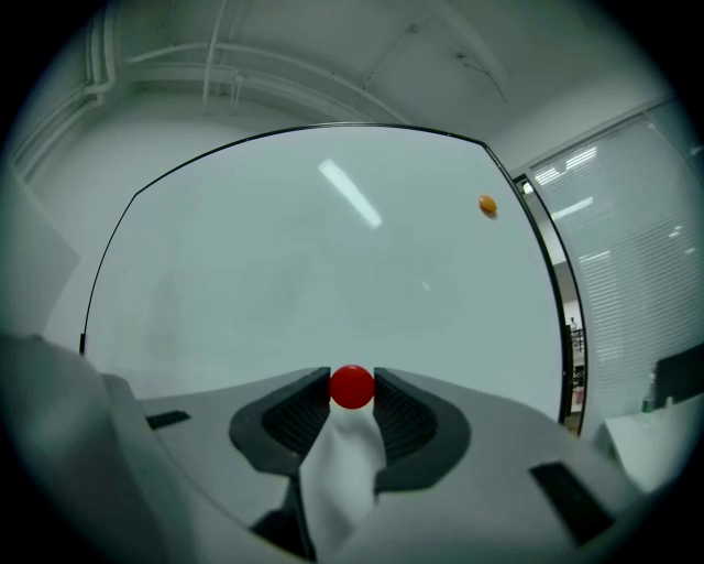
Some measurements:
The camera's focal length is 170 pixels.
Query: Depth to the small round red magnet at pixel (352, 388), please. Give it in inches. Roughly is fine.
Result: Close to 4 inches.
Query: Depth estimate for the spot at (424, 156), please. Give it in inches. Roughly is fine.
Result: 9 inches.
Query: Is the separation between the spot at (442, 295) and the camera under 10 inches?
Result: yes
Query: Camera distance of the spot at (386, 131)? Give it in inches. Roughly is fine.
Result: Its depth is about 10 inches.
